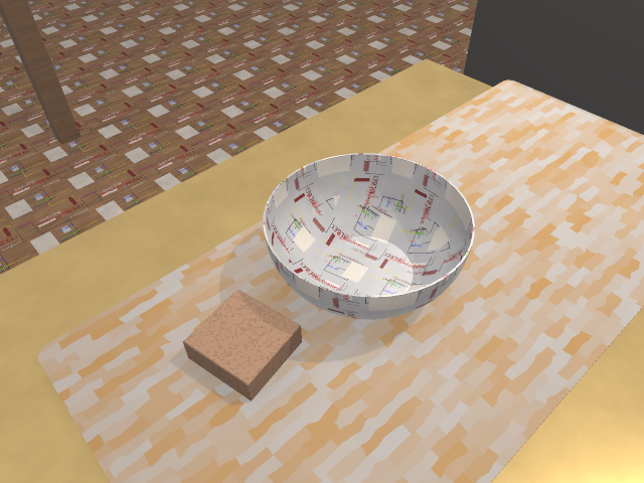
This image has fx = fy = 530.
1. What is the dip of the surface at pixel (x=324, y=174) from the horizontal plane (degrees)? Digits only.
81
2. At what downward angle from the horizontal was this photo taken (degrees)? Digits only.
45
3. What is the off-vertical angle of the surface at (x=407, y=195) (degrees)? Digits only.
27
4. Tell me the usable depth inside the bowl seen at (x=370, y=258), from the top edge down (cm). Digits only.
7
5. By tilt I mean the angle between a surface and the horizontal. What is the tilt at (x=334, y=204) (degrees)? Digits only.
52
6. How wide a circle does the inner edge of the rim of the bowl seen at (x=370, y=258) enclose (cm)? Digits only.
17
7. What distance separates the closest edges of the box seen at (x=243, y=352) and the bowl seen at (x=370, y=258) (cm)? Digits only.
2
